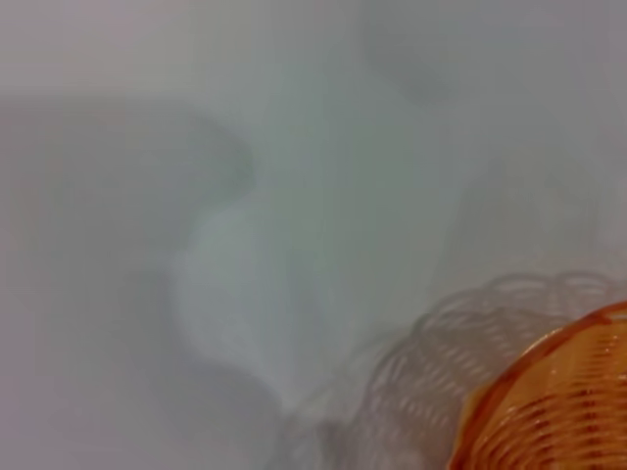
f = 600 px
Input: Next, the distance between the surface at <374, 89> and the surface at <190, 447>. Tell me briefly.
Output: Looks like 148 millimetres.
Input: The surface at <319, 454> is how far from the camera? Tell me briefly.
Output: 208 millimetres, roughly.
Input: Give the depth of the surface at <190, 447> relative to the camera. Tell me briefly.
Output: 197 millimetres.
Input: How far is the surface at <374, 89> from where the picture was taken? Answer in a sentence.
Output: Its depth is about 236 millimetres.
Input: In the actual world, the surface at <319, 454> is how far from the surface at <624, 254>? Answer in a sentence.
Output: I'd say 157 millimetres.
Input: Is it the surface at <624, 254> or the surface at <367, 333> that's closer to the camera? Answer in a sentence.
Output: The surface at <367, 333> is the nearer one.
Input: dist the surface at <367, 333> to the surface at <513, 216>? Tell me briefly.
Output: About 80 millimetres, straight-line.
